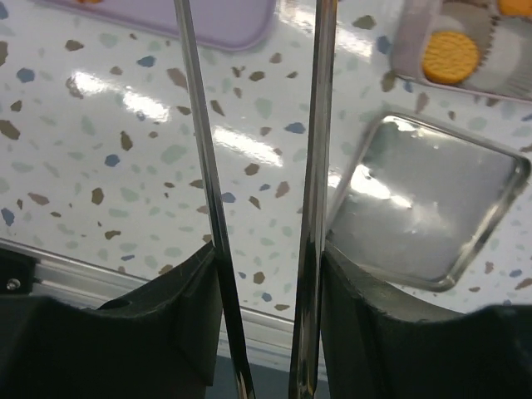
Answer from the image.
What sign is the cookie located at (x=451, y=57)'s horizontal offset from centre if leftward counts as positive, negative or positive? Answer: negative
Coming at the cookie from the side opposite the gripper: is that from the right or left in the image? Answer: right
